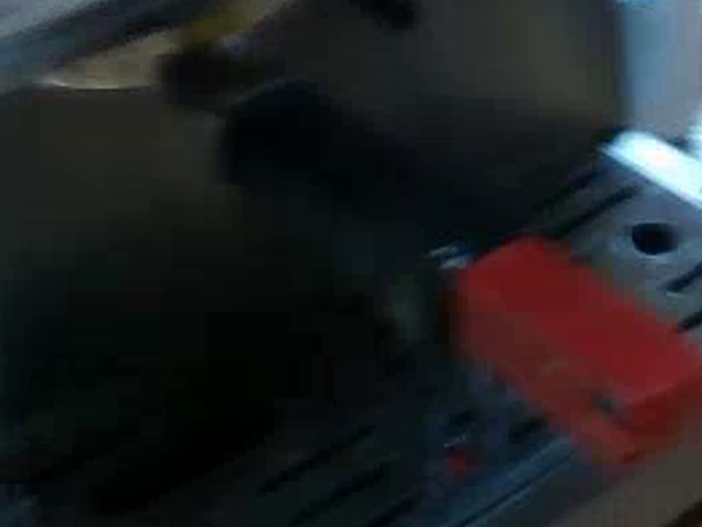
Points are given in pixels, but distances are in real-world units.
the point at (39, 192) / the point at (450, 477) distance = 13.4 cm.
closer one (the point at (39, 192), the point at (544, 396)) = The point at (544, 396).
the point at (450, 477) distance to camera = 44.4 cm.
